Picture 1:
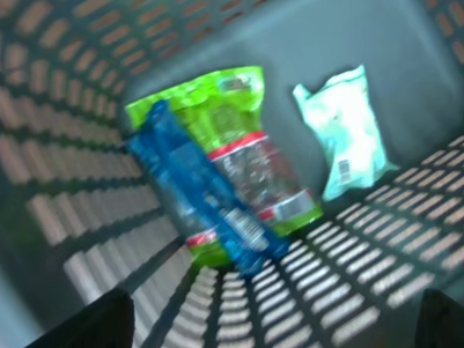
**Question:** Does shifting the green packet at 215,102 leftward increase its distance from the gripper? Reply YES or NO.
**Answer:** YES

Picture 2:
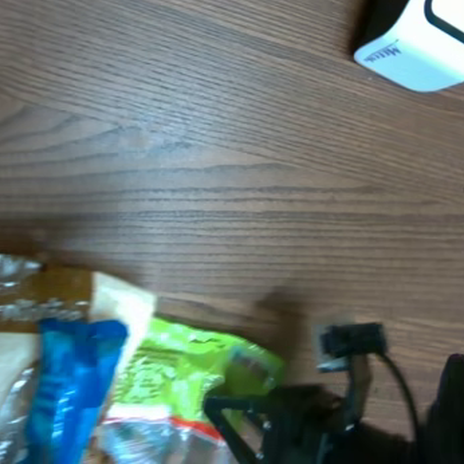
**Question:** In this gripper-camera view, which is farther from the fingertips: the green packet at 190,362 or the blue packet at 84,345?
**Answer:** the green packet

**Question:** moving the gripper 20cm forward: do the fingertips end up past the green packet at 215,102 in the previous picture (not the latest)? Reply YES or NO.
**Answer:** NO

